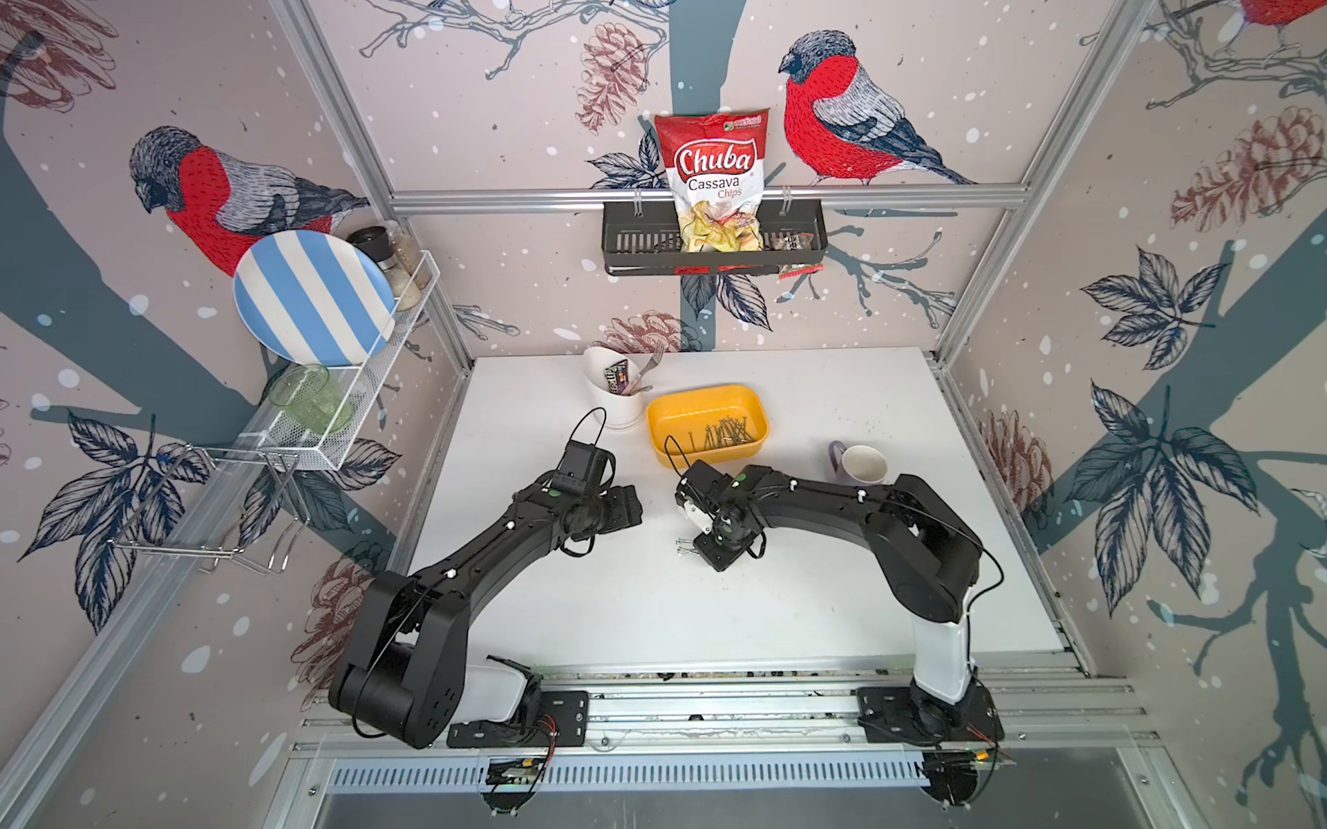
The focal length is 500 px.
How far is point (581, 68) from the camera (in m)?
0.812
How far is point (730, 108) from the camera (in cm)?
87.1
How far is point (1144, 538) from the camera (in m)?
0.746
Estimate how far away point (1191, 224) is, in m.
0.663
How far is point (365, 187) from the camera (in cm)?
90.4
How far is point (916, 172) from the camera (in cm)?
94.6
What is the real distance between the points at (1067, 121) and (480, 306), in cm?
118.7
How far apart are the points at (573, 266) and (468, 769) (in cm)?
91.1
